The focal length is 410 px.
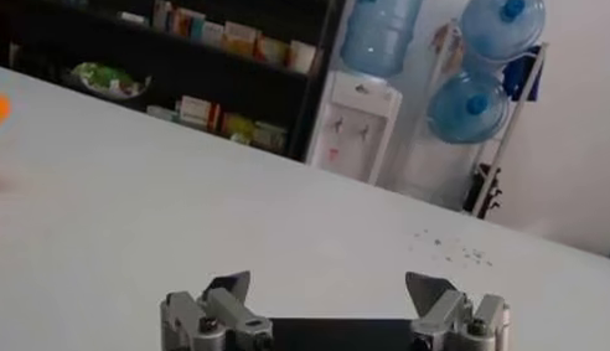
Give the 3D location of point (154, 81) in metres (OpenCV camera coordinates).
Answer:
(-0.762, -0.475, 2.068)

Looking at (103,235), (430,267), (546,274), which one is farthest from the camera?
(546,274)

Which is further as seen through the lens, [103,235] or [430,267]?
[430,267]

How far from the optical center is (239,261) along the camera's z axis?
38.4 centimetres

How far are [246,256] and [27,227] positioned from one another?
191 mm

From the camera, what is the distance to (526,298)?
1.501ft

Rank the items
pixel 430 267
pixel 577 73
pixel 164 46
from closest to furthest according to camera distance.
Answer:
pixel 430 267 < pixel 577 73 < pixel 164 46

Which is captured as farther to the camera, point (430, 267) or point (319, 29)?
point (319, 29)

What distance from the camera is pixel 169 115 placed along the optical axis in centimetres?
190.7

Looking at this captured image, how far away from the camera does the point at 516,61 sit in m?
1.493

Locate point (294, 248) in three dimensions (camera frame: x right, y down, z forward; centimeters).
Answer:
(-1.1, 7.8, 43.2)

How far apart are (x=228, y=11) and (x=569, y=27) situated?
58.49 inches

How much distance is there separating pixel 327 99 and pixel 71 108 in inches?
40.87

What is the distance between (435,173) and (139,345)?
1.857m

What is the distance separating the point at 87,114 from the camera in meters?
0.659

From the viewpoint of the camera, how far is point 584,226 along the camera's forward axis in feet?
6.304

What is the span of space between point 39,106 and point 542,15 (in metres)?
1.477

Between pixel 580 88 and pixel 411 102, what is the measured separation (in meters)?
0.721

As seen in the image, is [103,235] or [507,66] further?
[507,66]

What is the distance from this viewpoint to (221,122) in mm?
2012

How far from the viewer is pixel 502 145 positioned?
1.541 m

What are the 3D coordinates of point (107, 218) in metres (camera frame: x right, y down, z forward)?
(-0.192, 0.042, 0.393)

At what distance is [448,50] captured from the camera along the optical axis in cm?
151.4
